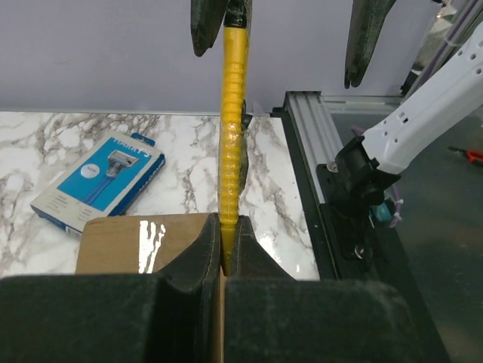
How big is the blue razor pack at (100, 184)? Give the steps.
Physical size: about 21.6 cm
Edges: (57, 225), (150, 139)
Size in the image = sqrt((150 - 57)^2 + (225 - 139)^2) = 127 px
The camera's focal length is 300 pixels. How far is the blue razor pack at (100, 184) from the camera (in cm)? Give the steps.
Depth = focal length * physical size / size in the image = 300 * 21.6 / 127 = 51.0 cm
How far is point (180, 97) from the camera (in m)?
0.661
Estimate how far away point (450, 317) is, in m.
0.447
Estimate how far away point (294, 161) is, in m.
0.605
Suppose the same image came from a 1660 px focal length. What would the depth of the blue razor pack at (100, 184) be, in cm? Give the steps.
Depth = focal length * physical size / size in the image = 1660 * 21.6 / 127 = 282.3 cm
